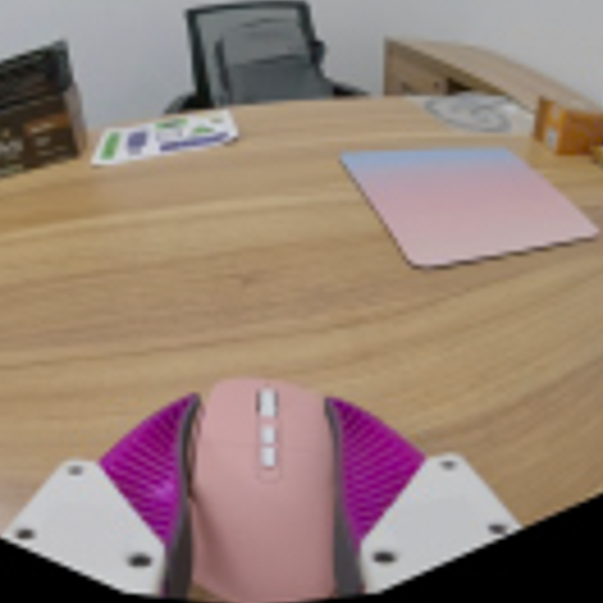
Query: Determine whether the spot at (276,43) or the spot at (61,47) is closer to the camera.
Result: the spot at (61,47)
Query: From the viewpoint of this shot, is the spot at (395,38) under 19 inches away?
Result: no
Query: Is the spot at (335,185) more remote from the camera than the spot at (340,2)?
Result: no
Query: How much distance separates the camera from the spot at (408,207)? Round it. Write numbers in words.
Result: fourteen inches
